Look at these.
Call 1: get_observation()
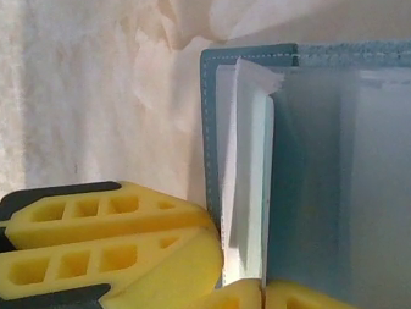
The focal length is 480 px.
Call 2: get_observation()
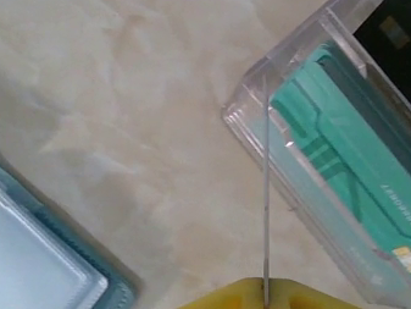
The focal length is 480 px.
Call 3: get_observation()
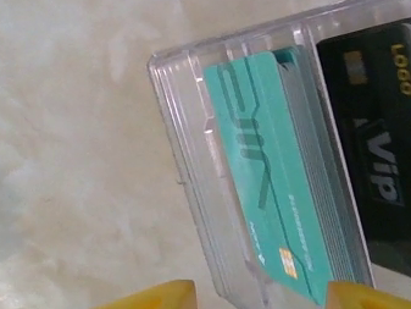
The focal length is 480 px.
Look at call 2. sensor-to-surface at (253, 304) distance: 8.0 centimeters
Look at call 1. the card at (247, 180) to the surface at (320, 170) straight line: 2.3 centimeters
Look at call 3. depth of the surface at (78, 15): 18.8 centimeters
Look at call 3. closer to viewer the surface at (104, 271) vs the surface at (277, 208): the surface at (277, 208)
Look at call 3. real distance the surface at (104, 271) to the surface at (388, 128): 12.9 centimeters
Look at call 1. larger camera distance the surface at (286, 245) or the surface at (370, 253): the surface at (286, 245)
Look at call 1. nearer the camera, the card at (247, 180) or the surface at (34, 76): the card at (247, 180)
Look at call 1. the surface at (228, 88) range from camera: 14.6 centimeters
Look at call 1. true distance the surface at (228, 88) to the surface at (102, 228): 5.8 centimeters
